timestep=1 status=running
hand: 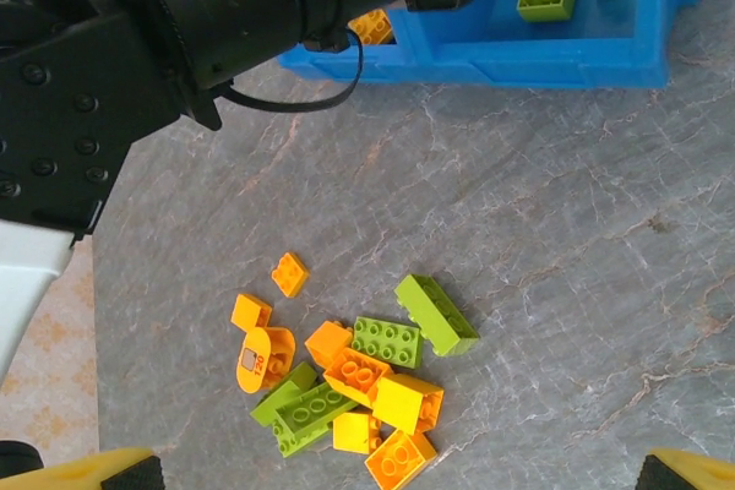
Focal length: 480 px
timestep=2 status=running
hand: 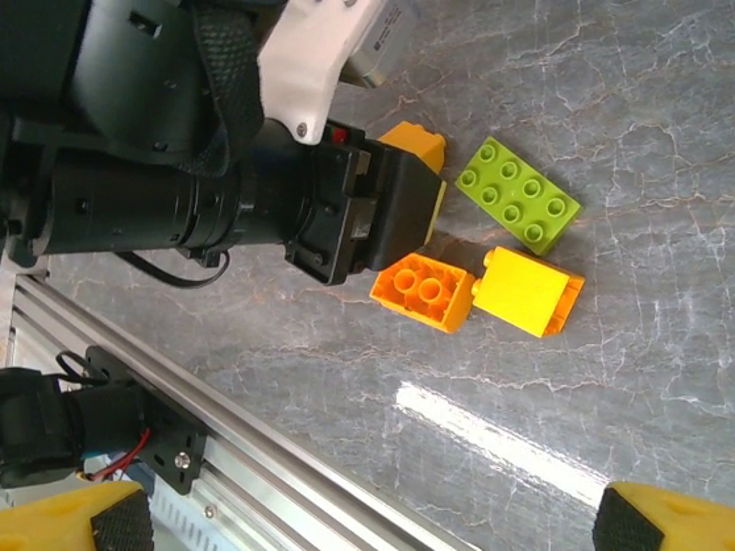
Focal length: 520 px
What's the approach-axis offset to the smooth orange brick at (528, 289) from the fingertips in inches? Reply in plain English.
6 inches.
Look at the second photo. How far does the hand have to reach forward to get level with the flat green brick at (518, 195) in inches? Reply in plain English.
Around 8 inches forward.
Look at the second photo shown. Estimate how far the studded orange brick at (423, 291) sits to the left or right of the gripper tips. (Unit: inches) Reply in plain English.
Close to 1 inch right.
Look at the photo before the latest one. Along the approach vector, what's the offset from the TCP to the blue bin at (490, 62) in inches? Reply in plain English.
10 inches or so.
